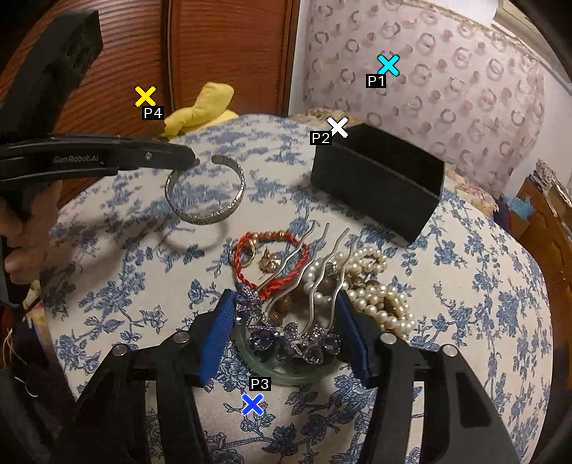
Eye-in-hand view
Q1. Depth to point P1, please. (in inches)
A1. 50.1

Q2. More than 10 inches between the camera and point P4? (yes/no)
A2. yes

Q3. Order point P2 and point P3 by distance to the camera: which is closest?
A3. point P3

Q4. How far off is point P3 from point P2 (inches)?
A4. 50.4

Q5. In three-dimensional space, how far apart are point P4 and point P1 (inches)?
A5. 72.9

